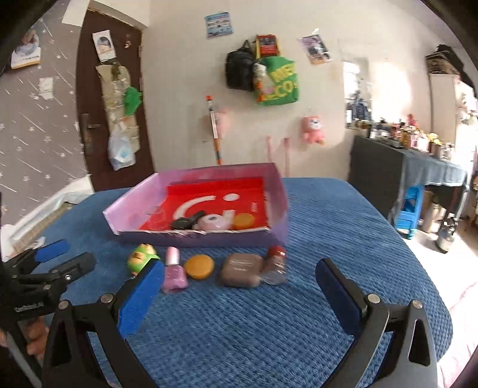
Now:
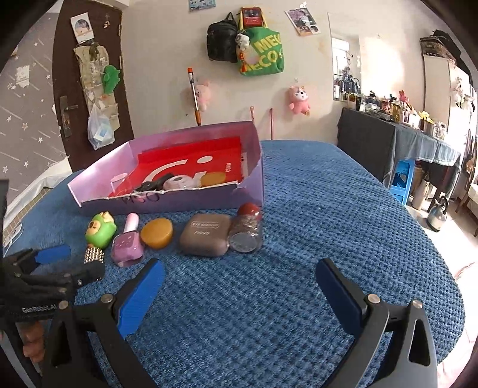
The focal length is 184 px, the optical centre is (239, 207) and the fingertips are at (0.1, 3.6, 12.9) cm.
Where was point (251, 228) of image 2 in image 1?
[279, 266]
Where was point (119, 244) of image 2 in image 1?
[166, 275]
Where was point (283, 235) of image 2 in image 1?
[303, 271]
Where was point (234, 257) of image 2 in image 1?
[265, 288]
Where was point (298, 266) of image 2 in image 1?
[314, 295]
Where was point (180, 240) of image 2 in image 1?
[221, 274]
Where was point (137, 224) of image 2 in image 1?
[179, 258]
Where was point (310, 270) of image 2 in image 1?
[322, 299]
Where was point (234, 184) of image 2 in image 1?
[265, 230]
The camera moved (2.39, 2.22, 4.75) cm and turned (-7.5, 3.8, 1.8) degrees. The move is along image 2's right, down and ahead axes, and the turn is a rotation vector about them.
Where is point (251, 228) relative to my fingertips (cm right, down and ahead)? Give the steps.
Match in image 1: (279, 266)
Lens distortion: too large to triangulate
Estimated depth ≈ 16.0 cm
Right of the camera = (x - centre x) × depth / focal length = (251 - 239) × 16.0 / 184 = 1.0 cm
Down from the camera = (y - centre y) × depth / focal length = (228 - 207) × 16.0 / 184 = 1.8 cm
From the fingertips = (right, down, depth) - fingertips = (1.0, 1.8, 16.0) - (0.1, 3.6, 12.9) = (0.9, -1.8, 3.1) cm
Between the fingers? no
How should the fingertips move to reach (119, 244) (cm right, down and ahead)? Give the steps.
Match in image 1: (166, 275)
Lens distortion: too large to triangulate
Estimated depth ≈ 16.0 cm
Right of the camera ≈ -12.7 cm
Down from the camera ≈ 3.9 cm
From the fingertips = (right, down, depth) - fingertips = (-12.7, 3.9, 16.0) - (0.1, 3.6, 12.9) = (-12.8, 0.3, 3.1) cm
Between the fingers? no
